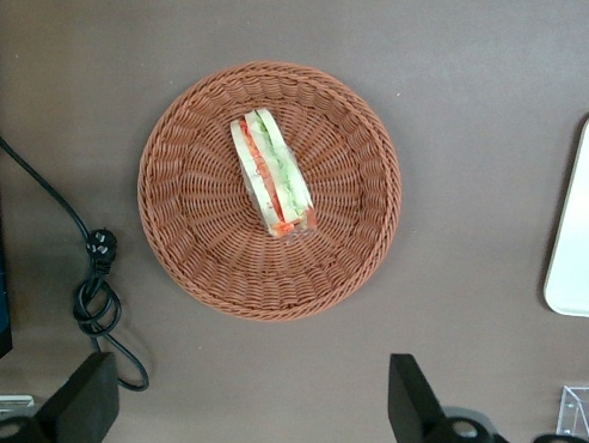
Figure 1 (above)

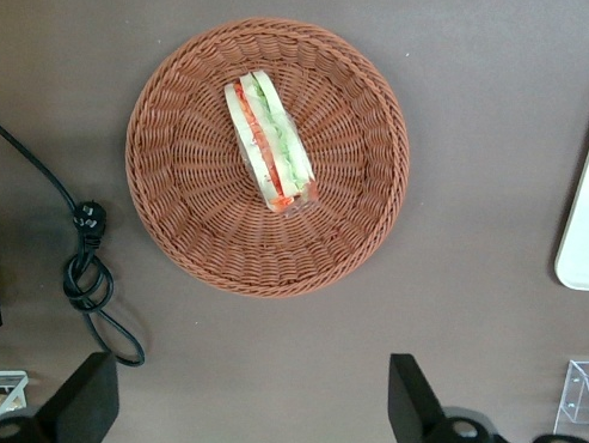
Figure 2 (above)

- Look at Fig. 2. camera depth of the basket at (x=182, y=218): 20.8 inches
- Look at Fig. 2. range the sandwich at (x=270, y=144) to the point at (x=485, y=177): 10.7 inches
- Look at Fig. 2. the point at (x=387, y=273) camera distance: 22.9 inches
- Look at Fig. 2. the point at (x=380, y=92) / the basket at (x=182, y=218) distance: 10.1 inches
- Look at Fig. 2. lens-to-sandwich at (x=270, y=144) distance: 16.9 inches
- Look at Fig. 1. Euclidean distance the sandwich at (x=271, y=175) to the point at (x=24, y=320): 16.0 inches
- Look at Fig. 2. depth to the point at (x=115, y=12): 18.9 inches
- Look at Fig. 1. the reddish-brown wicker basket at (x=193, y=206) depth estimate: 22.1 inches
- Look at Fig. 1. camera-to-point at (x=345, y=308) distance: 24.0 inches
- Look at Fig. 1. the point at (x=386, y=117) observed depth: 21.7 inches
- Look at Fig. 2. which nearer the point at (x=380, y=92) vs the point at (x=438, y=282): The point at (x=380, y=92)
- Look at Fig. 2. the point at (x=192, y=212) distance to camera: 21.2 inches
